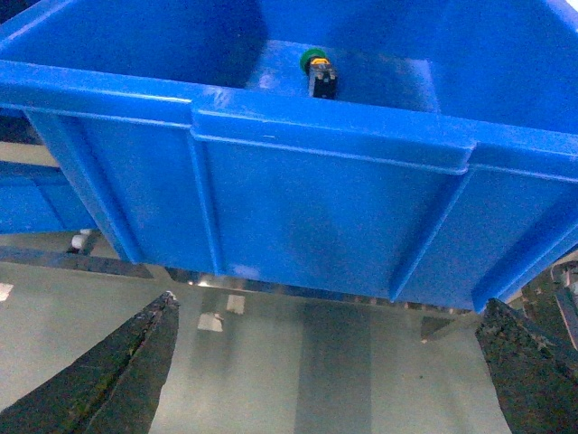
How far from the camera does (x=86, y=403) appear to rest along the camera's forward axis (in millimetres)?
62

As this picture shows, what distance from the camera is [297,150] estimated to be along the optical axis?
0.159m

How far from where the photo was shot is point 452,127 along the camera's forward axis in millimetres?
157

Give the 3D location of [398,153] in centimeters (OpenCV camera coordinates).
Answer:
(4.4, -3.1, 15.5)

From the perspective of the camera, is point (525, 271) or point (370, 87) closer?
point (525, 271)

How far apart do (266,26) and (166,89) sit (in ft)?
1.626

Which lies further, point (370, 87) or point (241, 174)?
point (370, 87)

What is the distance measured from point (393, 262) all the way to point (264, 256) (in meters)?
0.088

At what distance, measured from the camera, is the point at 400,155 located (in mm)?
156

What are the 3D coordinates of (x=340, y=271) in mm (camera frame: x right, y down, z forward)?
(32, 34, 256)

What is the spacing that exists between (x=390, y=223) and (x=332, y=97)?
12.64 inches

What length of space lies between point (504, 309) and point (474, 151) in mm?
86

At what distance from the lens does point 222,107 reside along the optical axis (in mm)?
155

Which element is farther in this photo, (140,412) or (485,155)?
(485,155)

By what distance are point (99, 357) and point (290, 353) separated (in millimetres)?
928

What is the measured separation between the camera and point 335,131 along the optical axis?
5.95 inches

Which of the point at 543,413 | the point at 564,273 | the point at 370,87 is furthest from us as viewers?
the point at 564,273

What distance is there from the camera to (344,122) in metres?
0.153

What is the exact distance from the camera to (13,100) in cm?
16.5

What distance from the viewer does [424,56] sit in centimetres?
59.0

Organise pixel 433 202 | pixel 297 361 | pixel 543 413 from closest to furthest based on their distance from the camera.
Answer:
pixel 543 413, pixel 433 202, pixel 297 361

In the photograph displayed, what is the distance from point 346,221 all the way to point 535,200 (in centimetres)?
9.7

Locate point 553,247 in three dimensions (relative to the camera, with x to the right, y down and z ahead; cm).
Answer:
(14.3, 1.3, 19.8)
